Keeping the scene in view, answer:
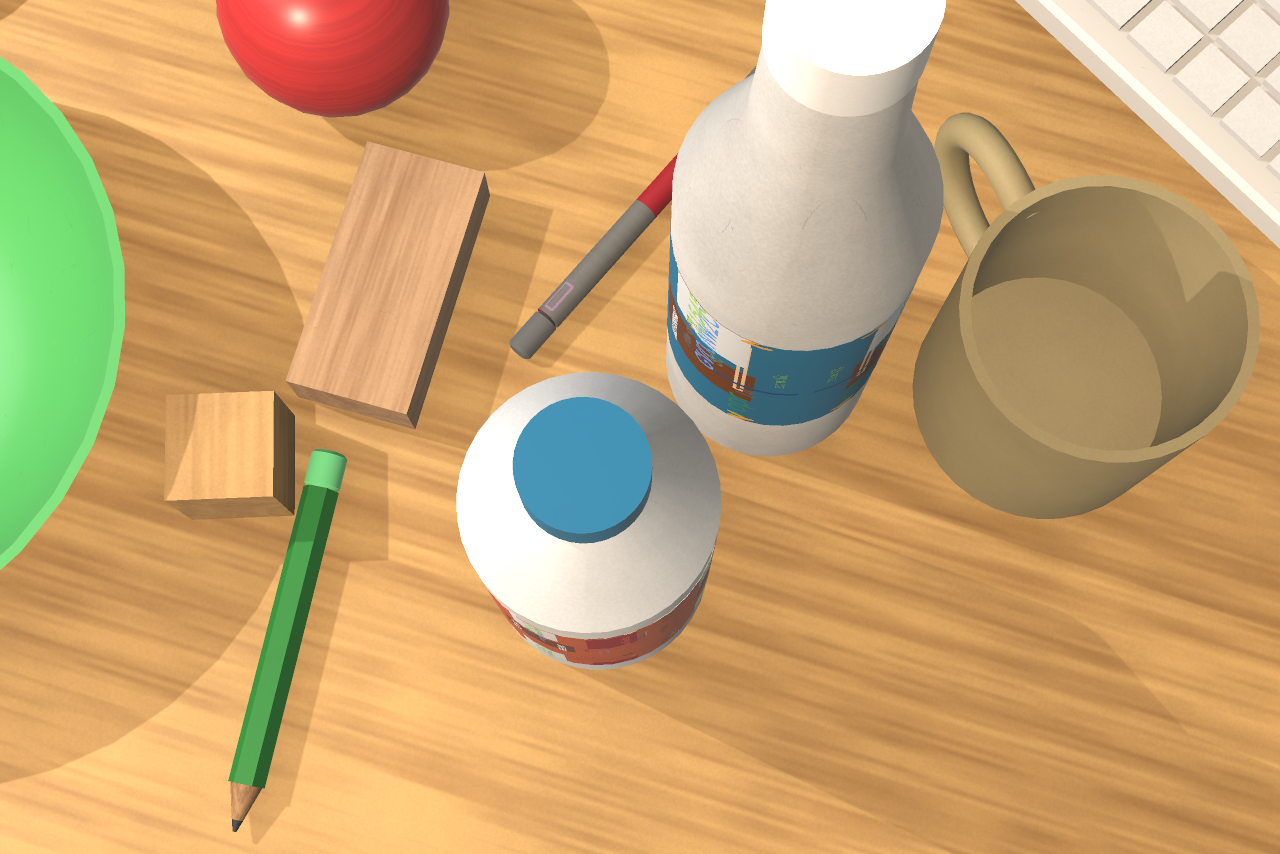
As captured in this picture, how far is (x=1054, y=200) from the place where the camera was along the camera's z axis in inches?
17.71

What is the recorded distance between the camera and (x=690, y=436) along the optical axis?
41.0cm

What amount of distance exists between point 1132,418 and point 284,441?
0.808 feet

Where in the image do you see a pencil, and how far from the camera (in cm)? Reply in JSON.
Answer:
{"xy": [285, 631], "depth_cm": 48.9}

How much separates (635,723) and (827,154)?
22.0cm

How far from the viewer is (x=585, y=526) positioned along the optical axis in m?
0.369

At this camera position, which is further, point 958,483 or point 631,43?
point 631,43

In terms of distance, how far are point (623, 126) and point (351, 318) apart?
0.105m

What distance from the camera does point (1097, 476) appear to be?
0.445m

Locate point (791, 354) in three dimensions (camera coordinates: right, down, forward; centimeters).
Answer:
(3.5, -1.7, 40.1)

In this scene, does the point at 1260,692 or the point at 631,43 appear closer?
the point at 1260,692

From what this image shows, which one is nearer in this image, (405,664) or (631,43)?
(405,664)

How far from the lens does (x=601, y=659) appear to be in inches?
18.37

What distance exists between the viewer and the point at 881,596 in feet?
1.642

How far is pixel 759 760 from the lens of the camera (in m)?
0.490

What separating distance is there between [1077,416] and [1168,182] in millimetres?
81

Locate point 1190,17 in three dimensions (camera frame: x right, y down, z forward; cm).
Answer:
(16.7, -12.4, 52.6)

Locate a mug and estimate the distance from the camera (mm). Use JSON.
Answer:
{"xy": [1076, 333], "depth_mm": 514}

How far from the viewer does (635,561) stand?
0.392 metres
